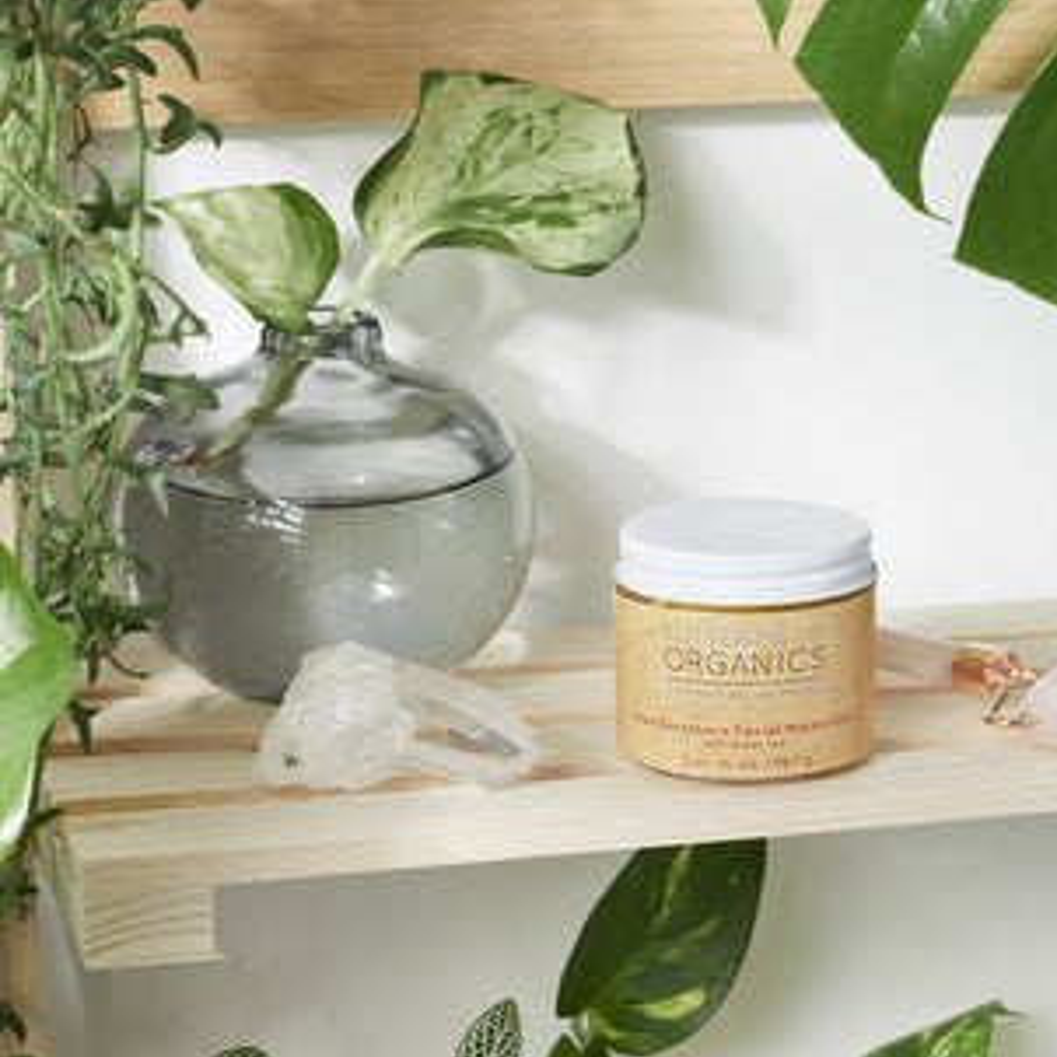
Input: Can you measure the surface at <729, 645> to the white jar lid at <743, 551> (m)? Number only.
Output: 0.023
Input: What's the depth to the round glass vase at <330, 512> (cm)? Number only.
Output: 111.1
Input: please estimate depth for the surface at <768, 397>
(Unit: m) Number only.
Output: 1.239
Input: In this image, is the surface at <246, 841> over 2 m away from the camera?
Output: Nope.
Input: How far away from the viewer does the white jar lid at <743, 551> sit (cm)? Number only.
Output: 108.9
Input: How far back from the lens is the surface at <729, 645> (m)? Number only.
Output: 1.085
